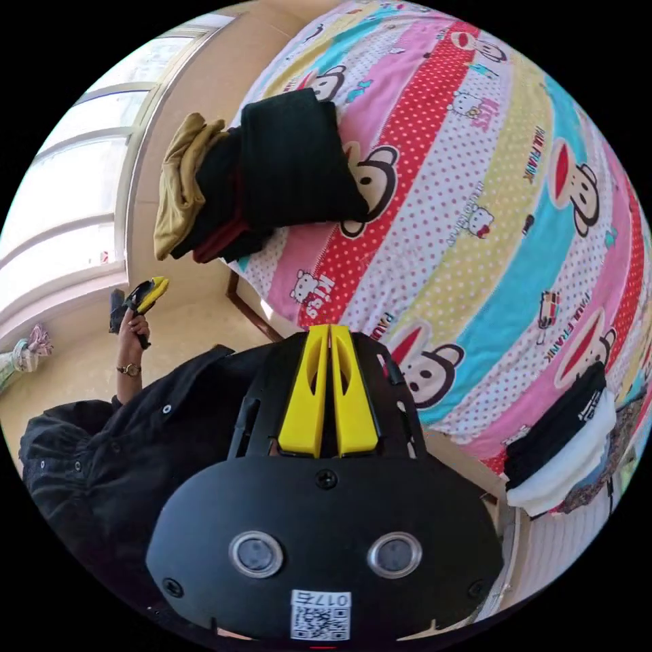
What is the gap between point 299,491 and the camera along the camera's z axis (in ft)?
0.14

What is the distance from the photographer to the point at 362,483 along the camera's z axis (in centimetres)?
4.3

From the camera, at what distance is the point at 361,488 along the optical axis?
0.04 meters
